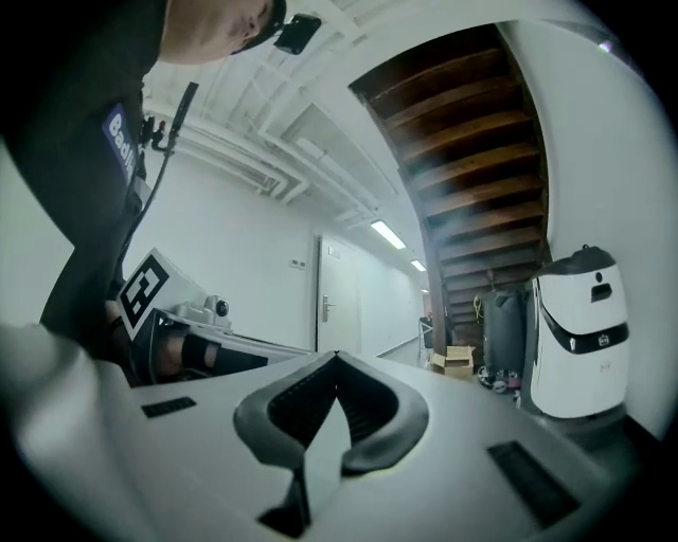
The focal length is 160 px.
1. Is the separation between pixel (409, 179) and the camera under 2 m? True or false?
true
2. Looking at this photo, is pixel (443, 183) or pixel (310, 175) farther from where the picture was taken?
pixel (310, 175)
3. Which is closer to where the photo was taken from, pixel (327, 281) or pixel (315, 173)?
pixel (315, 173)
4. Pick the farther one: pixel (412, 227) or pixel (320, 317).
pixel (412, 227)
